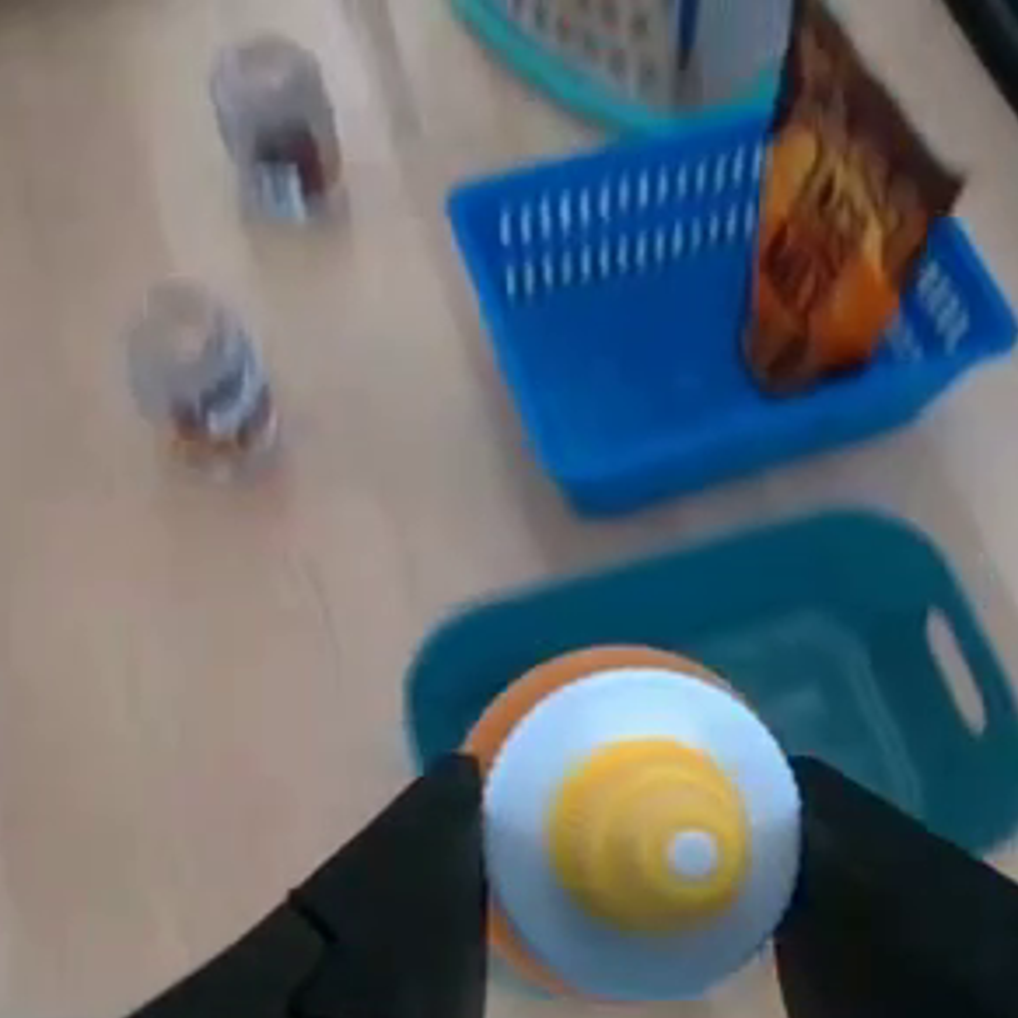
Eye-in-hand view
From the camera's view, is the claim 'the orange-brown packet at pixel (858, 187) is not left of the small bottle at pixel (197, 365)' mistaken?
No.

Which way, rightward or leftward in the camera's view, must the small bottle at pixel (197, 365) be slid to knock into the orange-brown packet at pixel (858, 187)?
Rightward.

